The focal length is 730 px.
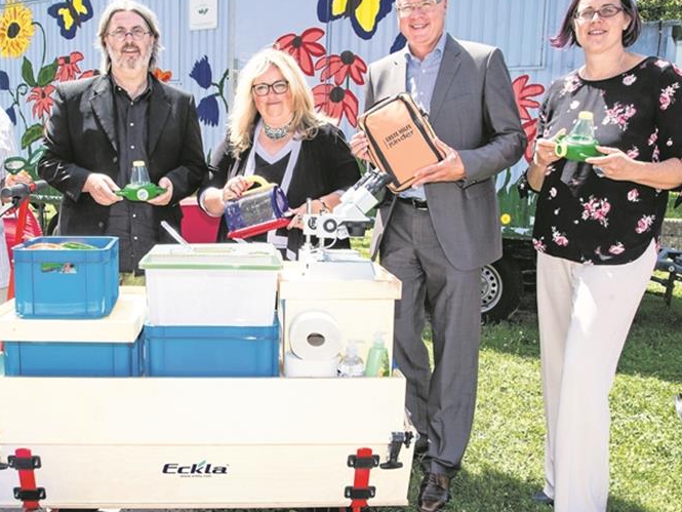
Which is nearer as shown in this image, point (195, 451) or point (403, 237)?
point (195, 451)

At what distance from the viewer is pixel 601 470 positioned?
3041mm

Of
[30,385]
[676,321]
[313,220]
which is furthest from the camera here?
[676,321]

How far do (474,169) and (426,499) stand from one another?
146cm

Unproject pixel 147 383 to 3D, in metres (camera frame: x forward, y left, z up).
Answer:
(2.18, 0.59, -0.39)

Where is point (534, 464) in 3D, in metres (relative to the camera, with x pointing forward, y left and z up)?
(3.84, -0.99, -1.07)

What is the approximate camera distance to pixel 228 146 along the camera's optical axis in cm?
352

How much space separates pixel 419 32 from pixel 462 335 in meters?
1.29

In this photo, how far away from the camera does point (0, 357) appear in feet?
7.63

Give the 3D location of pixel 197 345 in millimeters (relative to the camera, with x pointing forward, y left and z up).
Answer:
(2260, 451, -279)

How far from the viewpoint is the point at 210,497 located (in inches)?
91.8

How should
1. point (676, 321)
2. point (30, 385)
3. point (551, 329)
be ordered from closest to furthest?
point (30, 385) < point (551, 329) < point (676, 321)

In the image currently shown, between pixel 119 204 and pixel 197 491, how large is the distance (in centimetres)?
154

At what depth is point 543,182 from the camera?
3.15 meters

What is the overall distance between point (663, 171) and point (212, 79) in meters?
5.62

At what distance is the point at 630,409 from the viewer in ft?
15.2

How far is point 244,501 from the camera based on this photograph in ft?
7.71

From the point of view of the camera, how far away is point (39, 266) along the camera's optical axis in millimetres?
2170

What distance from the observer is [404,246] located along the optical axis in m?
3.29

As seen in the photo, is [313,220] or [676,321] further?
[676,321]

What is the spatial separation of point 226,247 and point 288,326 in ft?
1.23

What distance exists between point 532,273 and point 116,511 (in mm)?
4617

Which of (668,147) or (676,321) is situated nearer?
(668,147)
